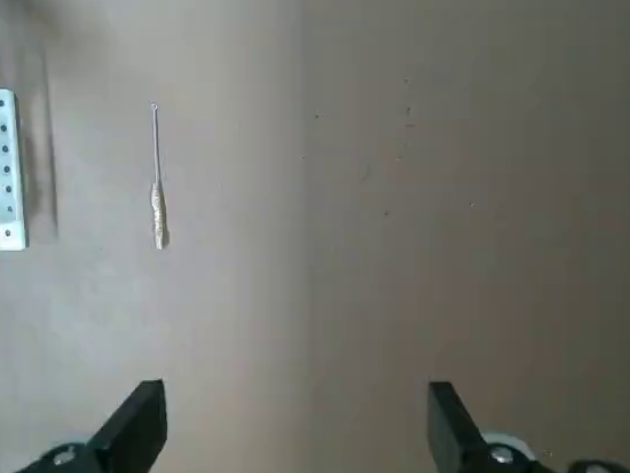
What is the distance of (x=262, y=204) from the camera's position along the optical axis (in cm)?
59.9

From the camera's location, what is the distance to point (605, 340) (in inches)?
23.14

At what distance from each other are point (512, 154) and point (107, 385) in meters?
0.655

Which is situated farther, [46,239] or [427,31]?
[46,239]

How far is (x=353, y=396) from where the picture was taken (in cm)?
62.9

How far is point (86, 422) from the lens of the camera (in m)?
0.670

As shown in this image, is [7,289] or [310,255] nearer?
[310,255]

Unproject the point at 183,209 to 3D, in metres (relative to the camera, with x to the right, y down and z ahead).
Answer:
(-0.179, -0.038, 0.608)

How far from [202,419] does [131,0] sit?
0.585m

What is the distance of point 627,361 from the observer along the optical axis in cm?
58.9

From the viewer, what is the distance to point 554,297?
585 mm

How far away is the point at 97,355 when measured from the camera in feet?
2.137

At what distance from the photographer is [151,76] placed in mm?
585

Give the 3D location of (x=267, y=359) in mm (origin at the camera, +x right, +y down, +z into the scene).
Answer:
(-67, 173, 631)

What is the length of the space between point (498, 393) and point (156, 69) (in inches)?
25.17

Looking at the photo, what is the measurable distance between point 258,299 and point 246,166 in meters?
0.183

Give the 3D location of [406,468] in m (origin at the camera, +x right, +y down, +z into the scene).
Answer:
(0.132, 0.336, 0.639)

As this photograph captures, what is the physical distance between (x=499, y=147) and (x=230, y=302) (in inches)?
16.37

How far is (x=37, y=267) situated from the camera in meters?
0.638

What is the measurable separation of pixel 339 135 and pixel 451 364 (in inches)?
13.72
